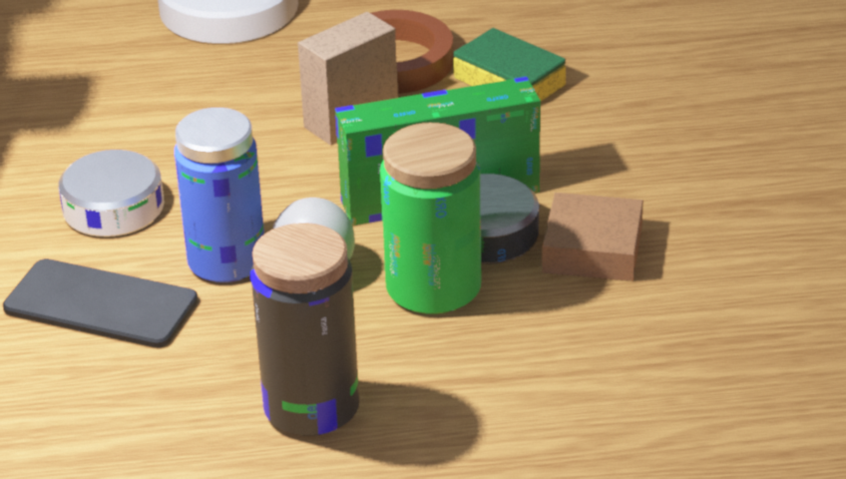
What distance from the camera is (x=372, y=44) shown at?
1789mm

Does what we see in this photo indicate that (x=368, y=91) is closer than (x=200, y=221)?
No

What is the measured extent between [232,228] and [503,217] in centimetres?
21.7

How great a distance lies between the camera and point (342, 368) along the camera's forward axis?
4.869 ft

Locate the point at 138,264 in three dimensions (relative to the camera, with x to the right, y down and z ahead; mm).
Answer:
(-231, 21, 1684)

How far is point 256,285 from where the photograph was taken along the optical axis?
144.8 centimetres

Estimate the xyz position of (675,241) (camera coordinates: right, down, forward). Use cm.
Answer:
(20.6, 0.2, 169.1)

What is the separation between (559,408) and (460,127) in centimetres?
27.5

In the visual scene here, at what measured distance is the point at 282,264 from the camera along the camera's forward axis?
143.5 centimetres

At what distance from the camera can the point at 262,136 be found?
1.828 m

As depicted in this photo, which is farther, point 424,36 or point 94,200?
point 424,36

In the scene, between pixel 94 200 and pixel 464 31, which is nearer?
pixel 94 200

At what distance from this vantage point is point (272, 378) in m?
1.486

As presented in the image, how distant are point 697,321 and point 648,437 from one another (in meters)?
0.140

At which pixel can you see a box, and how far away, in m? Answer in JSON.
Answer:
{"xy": [593, 237], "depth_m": 1.653}

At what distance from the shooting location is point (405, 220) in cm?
156.8

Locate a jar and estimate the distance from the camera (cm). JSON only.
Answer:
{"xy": [218, 193], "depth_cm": 160.3}

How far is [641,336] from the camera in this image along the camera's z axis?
62.83 inches

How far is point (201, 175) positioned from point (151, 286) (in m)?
0.112
